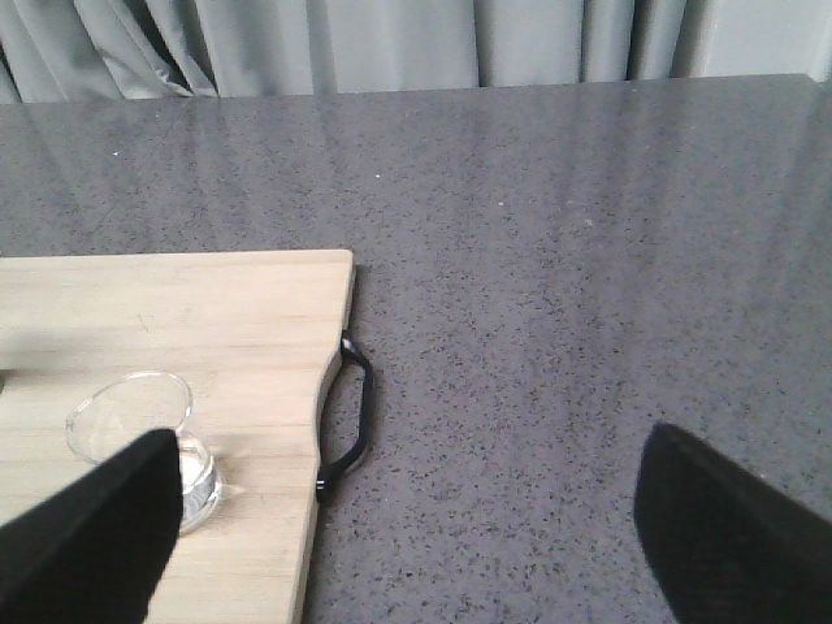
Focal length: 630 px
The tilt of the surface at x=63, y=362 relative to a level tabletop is 1 deg.
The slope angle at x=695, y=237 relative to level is 0 deg.
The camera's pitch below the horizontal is 41 deg.
